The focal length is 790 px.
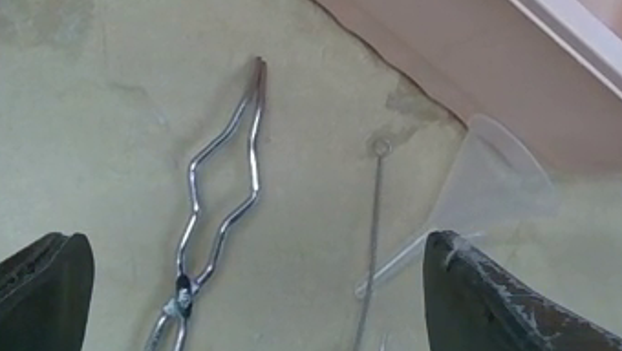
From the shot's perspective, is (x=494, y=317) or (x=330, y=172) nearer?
(x=494, y=317)

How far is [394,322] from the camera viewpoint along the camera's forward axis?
39.1 cm

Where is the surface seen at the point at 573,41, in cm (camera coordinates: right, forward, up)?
(9.3, 27.6, 4.8)

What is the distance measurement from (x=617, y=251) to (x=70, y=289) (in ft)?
1.261

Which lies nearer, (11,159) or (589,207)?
(11,159)

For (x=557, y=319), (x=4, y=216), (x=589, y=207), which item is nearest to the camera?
(x=557, y=319)

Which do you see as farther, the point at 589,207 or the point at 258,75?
the point at 589,207

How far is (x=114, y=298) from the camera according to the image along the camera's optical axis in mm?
340

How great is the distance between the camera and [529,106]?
1.155ft

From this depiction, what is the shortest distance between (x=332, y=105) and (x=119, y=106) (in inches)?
4.15

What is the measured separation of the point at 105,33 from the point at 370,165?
0.474 feet

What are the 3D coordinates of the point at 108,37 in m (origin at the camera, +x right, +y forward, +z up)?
(-0.093, 0.354, 0.063)

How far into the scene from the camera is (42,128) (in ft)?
1.105

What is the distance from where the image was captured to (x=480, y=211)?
0.412m

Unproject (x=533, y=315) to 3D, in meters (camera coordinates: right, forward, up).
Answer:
(0.028, 0.102, -0.018)

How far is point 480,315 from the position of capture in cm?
10.7

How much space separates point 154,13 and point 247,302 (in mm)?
141

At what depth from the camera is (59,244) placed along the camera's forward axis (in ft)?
0.437

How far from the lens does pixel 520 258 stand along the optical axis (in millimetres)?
427

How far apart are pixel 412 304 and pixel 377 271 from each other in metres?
0.025

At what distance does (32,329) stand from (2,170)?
0.233 metres

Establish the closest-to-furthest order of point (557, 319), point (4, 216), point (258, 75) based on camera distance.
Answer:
point (557, 319) → point (4, 216) → point (258, 75)

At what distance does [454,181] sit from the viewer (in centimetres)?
40.6
